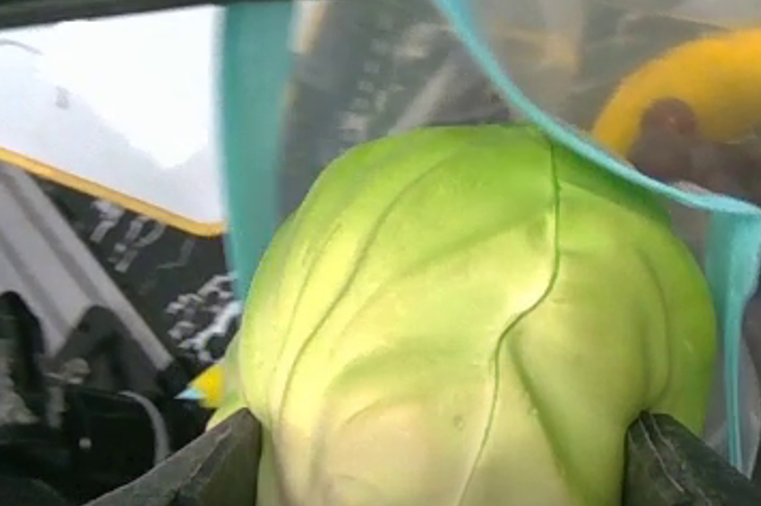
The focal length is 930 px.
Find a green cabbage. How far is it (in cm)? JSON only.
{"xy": [476, 318], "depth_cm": 12.9}
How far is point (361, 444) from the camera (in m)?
0.12
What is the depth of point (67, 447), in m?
0.41
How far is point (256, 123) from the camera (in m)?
0.18
